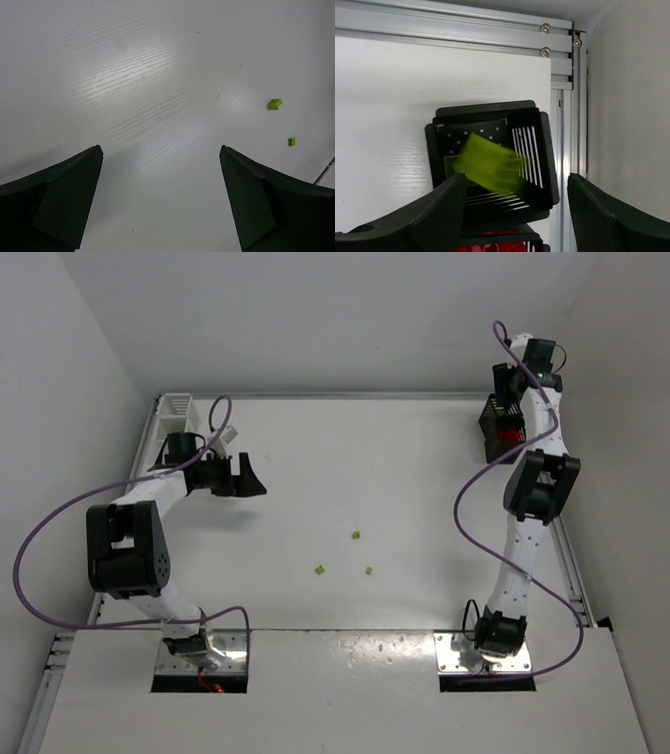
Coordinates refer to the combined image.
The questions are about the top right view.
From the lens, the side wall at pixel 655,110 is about 9 inches away.
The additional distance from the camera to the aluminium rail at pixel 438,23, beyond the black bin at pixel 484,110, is 4 inches.
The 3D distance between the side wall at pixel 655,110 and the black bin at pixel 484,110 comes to 7 inches.
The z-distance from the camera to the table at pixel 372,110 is 10 inches.
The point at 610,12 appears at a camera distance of 12 inches.
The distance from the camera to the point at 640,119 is 10 inches.
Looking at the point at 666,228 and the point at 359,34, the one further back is the point at 359,34.
